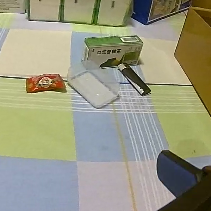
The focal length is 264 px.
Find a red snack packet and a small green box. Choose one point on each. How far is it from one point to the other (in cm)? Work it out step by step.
Red snack packet: pixel (45, 84), depth ≈ 45.8 cm
Small green box: pixel (112, 48), depth ≈ 49.7 cm
Gap in the image plane ≈ 14.1 cm
Depth gap = 49.7 - 45.8 = 3.9 cm
Straight-line distance = √(gap in the image plane² + depth gap²) = √(14.1² + 3.9²) = 14.6 cm
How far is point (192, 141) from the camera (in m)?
0.402
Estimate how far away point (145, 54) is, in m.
0.581
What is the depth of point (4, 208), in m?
0.291
